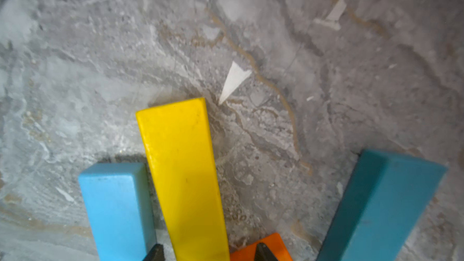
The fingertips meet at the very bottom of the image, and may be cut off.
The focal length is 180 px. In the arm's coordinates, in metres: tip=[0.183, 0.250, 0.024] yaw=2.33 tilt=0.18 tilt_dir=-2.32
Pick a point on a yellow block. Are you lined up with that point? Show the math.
Yellow block: pixel (184, 184)
Going straight down, the gripper lands at: (212, 254)
Offset right in the picture ≈ -0.013 m
Offset up in the picture ≈ 0.040 m
Picture right, in the arm's axes = (cos(yaw), sin(yaw)) = (cos(2.33), sin(2.33)) = (-0.688, 0.725)
Picture up, in the arm's axes = (-sin(yaw), cos(yaw)) = (-0.725, -0.688)
Move = offset right × picture right + offset up × picture up = -0.013 × (-0.688, 0.725) + 0.040 × (-0.725, -0.688) = (-0.020, -0.037) m
Goal = tip + move = (0.183, 0.250) + (-0.020, -0.037) = (0.163, 0.213) m
Distance to move = √((-0.020)² + (-0.037)²) = 0.042 m
Lined up (within 0.02 m)? 0.042 ≥ 0.02, so no
